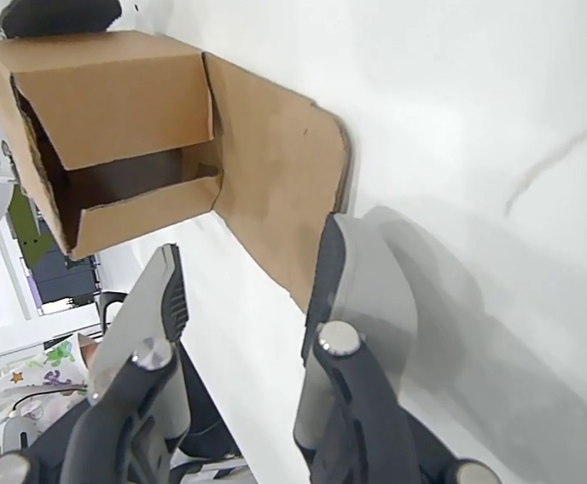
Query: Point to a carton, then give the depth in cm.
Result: x=105, y=96, 14.7 cm
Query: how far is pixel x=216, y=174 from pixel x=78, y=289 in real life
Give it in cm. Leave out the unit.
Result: 418.7
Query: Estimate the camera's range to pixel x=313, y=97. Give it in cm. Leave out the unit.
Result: 11.4
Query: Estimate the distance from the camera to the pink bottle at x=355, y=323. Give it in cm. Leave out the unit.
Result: not in the image
